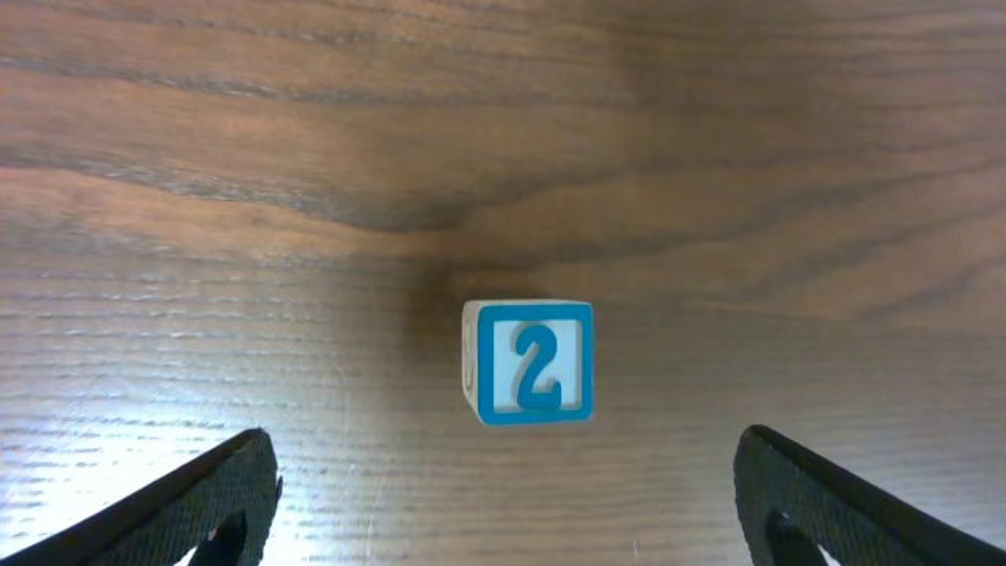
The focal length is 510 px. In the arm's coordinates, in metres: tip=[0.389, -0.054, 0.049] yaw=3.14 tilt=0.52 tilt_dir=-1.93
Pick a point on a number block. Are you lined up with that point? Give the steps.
Number block: pixel (525, 337)
Where the gripper would land: (460, 408)
Gap right in the image ≈ 0.012 m
Gap up in the image ≈ 0.023 m
Image right, in the arm's axes = (cos(yaw), sin(yaw)) = (cos(3.14), sin(3.14)) = (-1.000, 0.002)
Image up, in the arm's axes = (-sin(yaw), cos(yaw)) = (-0.002, -1.000)
Move = gap right · image right + gap up · image up = 0.012 · (-1.000, 0.002) + 0.023 · (-0.002, -1.000) = (-0.012, -0.023) m
Target = tip + move = (0.389, -0.054) + (-0.012, -0.023) = (0.377, -0.077) m
Distance to move = √((-0.012)² + (-0.023)²) = 0.026 m
Lined up (within 0.02 m)? 0.026 ≥ 0.02, so no
